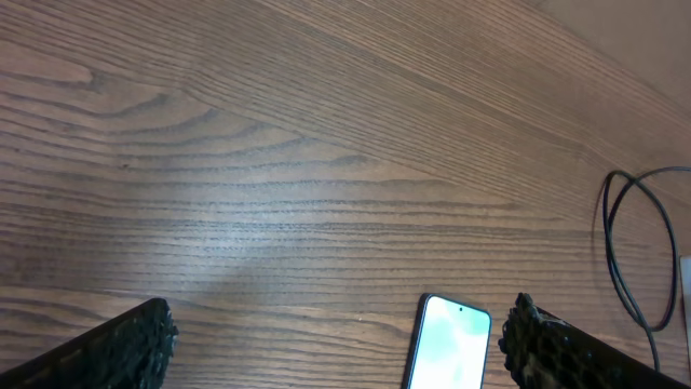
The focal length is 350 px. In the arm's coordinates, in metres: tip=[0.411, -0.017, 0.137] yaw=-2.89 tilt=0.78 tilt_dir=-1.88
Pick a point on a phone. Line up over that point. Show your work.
Phone: at (447, 354)
Where the gripper would land: (237, 284)
Gap right in the image ≈ 0.166 m
Gap up in the image ≈ -0.058 m
Image right, in the arm's axes = (cos(yaw), sin(yaw)) = (cos(-2.89), sin(-2.89)) = (-0.969, -0.249)
Image up, in the arm's axes = (-sin(yaw), cos(yaw)) = (0.249, -0.969)
Move = gap right × image right + gap up × image up = 0.166 × (-0.969, -0.249) + (-0.058) × (0.249, -0.969) = (-0.175, 0.015) m
Goal = tip + move = (0.411, -0.017) + (-0.175, 0.015) = (0.236, -0.002) m
Length of the move = √((-0.175)² + 0.015²) = 0.176 m
Already lined up (within 0.02 m)? 0.176 ≥ 0.02, so no
